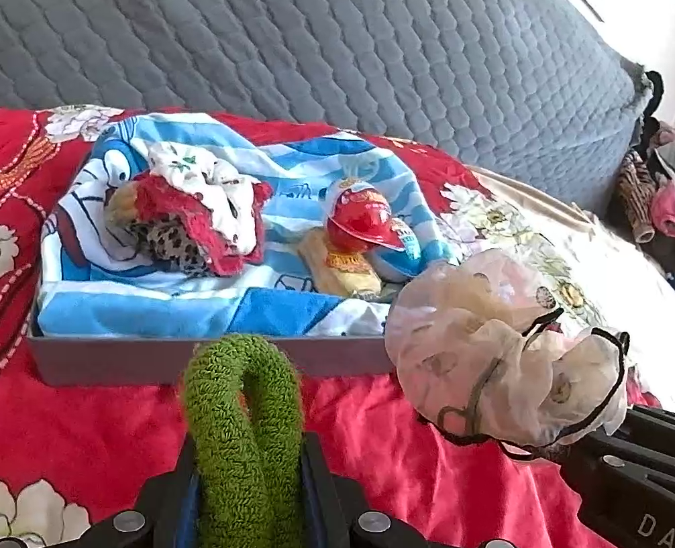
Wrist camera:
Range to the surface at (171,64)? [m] 0.519 metres.
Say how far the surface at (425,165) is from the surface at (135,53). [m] 0.441 metres.
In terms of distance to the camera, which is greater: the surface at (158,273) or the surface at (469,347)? The surface at (158,273).
